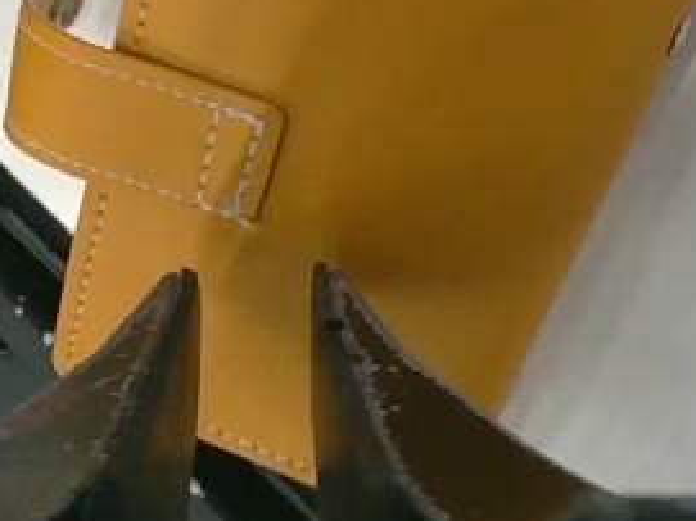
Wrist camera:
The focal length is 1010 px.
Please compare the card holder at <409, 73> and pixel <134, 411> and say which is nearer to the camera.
Pixel <134, 411>

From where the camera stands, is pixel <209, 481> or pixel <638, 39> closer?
Pixel <638, 39>

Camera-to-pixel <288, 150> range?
Approx. 141 mm

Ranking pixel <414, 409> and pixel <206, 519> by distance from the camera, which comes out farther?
Pixel <206, 519>

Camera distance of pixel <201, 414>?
Approx. 164 mm

